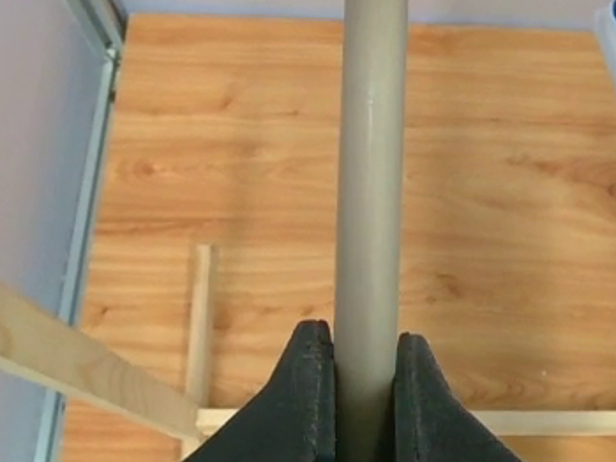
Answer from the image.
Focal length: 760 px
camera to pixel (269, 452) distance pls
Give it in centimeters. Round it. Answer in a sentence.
Pixel (269, 452) sits 9 cm from the camera.
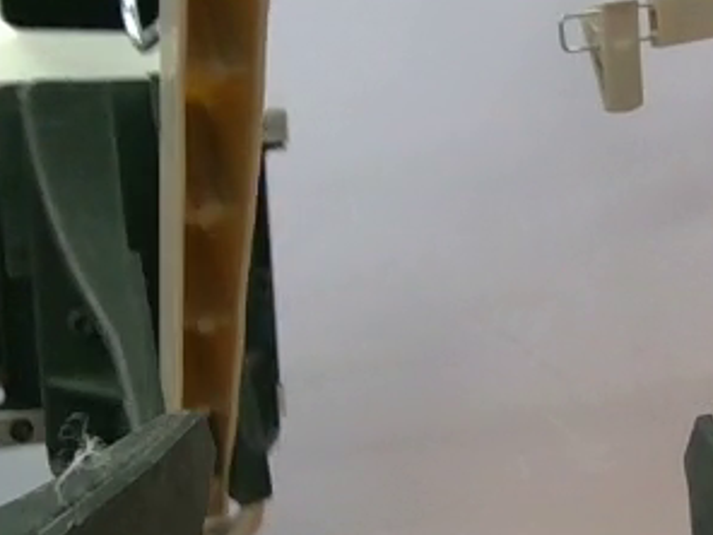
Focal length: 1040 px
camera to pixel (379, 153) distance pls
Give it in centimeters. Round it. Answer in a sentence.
Pixel (379, 153) sits 74 cm from the camera.
